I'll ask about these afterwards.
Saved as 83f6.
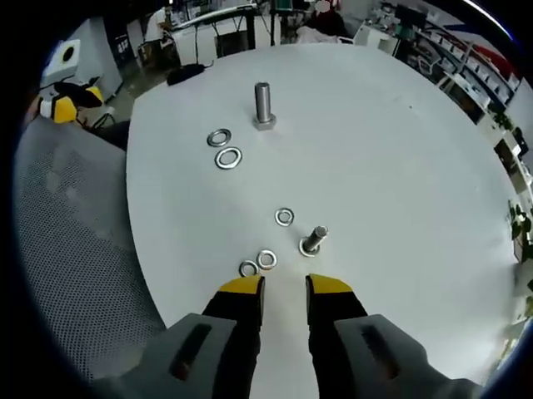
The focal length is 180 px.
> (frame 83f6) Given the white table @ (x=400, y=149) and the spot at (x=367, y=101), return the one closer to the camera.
The white table @ (x=400, y=149), by the look of it.
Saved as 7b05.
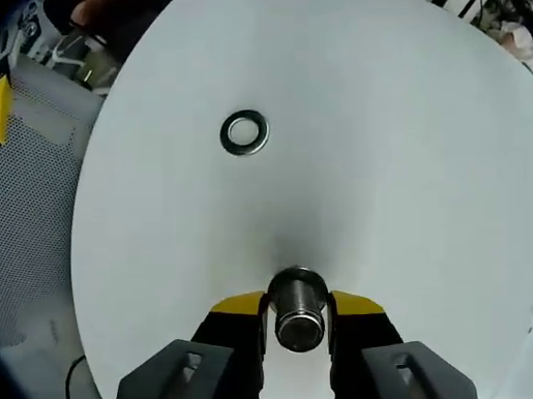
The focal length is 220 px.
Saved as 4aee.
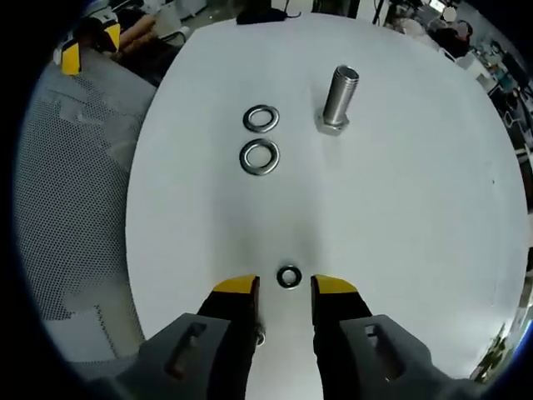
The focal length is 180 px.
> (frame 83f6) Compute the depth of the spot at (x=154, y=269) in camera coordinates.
It's about 15.4 centimetres away.
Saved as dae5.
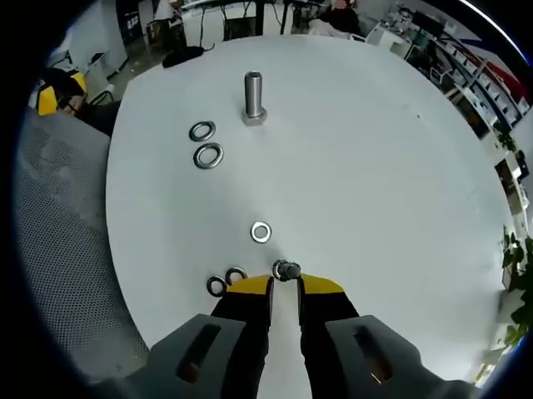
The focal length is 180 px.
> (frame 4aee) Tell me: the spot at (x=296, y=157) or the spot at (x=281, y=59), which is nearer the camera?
Should be the spot at (x=296, y=157).
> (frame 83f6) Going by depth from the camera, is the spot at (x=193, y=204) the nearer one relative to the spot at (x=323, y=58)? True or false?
true
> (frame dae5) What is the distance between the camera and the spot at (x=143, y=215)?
Its depth is about 15.4 centimetres.
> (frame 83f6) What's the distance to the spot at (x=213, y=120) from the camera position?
25.6 centimetres from the camera.
